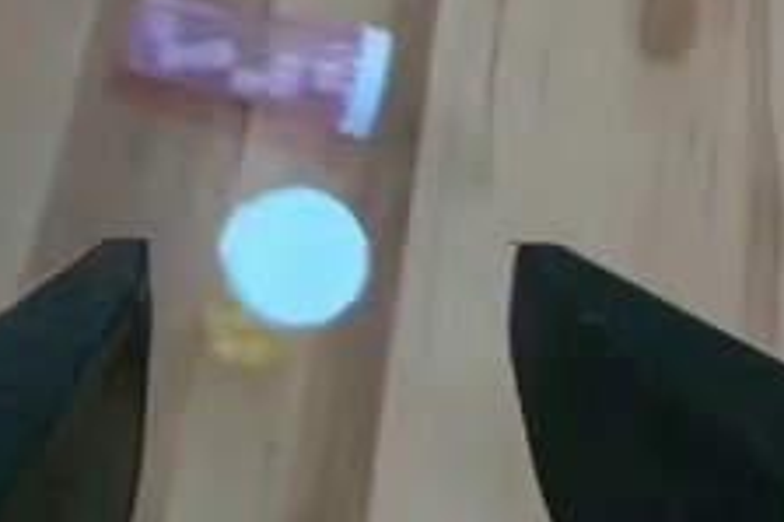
In an unaltered print of this photo, which half, left or right, should you tell a friend to check for the pink bottle at (250,57)? left
A graduated filter darkens the photo progressively toward its top edge. Which of the yellow white-capped bottle at (292,261) or the pink bottle at (250,57) gets darkened more? the pink bottle
